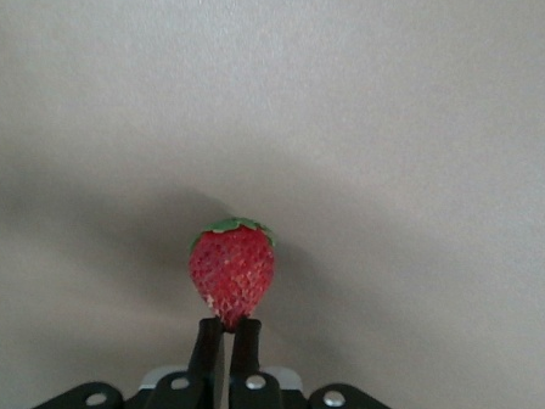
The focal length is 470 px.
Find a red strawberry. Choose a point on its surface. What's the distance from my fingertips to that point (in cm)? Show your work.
Where the fingertips would meet: at (228, 348), depth ≈ 16.4 cm
Red strawberry: at (231, 256), depth ≈ 15.0 cm
Ahead = object depth - fingertip depth = 15.0 - 16.4 = -1.4 cm
Right of the fingertips ≈ 0.2 cm
Down from the fingertips ≈ -3.5 cm
Straight-line distance = sqrt(ahead^2 + right^2 + down^2) = sqrt((-1.4)^2 + 0.2^2 + (-3.5)^2) = 3.8 cm
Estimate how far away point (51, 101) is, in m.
0.175
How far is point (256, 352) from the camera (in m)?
0.138
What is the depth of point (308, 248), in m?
0.188
